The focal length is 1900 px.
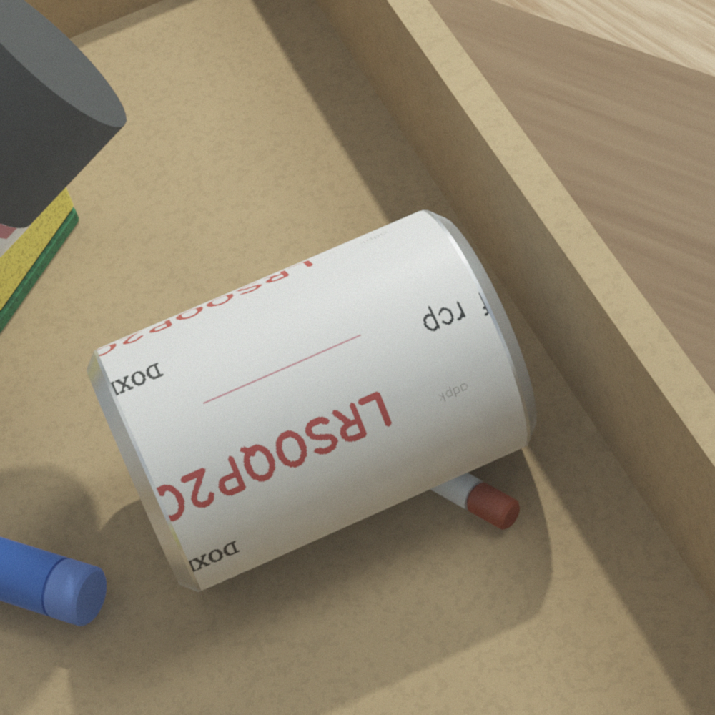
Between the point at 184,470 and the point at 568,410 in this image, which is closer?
the point at 184,470

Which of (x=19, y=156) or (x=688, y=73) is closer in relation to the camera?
(x=19, y=156)

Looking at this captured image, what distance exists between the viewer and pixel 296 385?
0.504 metres

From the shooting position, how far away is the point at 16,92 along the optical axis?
1.633 feet

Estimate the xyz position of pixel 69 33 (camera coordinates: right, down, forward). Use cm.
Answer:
(-11.0, -12.4, 72.3)

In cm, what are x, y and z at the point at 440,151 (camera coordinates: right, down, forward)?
(2.7, -6.6, 61.1)

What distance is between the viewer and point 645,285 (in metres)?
0.597

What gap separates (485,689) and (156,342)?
130 mm

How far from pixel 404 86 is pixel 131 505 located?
6.49 inches

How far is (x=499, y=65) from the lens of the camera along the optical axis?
26.58 inches

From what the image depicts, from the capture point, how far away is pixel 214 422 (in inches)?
19.72

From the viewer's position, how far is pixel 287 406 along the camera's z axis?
0.503 m

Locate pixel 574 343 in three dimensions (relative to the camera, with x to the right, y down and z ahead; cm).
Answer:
(6.2, -0.4, 54.4)

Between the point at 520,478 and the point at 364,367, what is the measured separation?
0.247 ft

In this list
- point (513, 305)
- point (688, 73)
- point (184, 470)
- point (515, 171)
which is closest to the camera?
point (184, 470)

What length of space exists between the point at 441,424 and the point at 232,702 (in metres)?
0.097

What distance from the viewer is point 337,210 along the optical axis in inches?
25.19

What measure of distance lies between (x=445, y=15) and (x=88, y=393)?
0.665ft

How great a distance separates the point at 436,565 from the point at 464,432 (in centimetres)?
4.7

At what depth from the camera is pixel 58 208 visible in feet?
2.116

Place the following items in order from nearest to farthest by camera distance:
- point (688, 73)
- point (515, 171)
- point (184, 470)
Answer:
point (184, 470), point (515, 171), point (688, 73)

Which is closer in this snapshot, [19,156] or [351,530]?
[19,156]

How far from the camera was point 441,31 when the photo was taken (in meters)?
0.578
